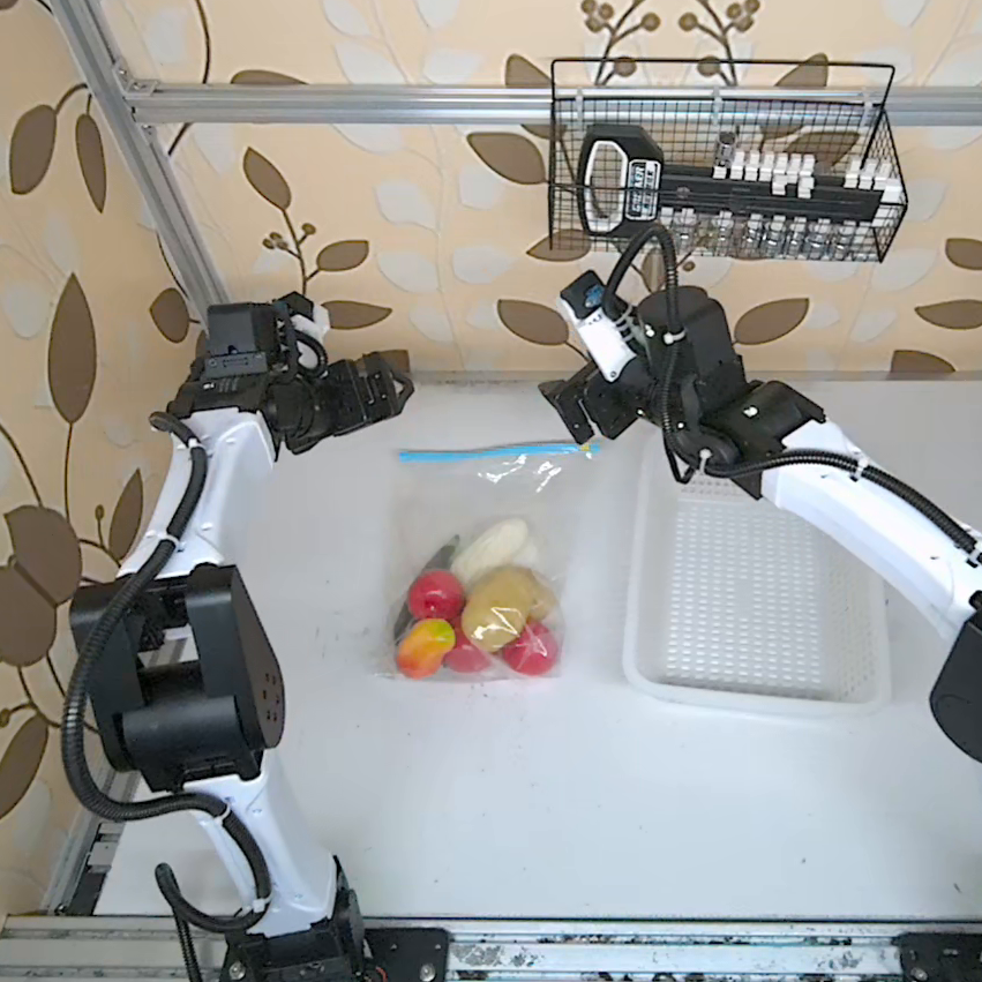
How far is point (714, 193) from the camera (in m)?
0.848
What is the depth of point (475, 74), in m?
0.921
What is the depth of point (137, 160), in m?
0.971
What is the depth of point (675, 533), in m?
1.061
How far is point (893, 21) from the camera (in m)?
0.879
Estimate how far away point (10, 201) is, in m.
0.778
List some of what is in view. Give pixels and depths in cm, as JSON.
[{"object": "black white tool in basket", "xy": [626, 185], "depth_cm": 84.9}]
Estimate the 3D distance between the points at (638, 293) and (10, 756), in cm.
86.0
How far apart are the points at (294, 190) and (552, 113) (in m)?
0.345
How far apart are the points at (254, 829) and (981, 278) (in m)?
1.048
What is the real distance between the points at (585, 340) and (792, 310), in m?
0.529
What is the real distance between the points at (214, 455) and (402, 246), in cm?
56.6
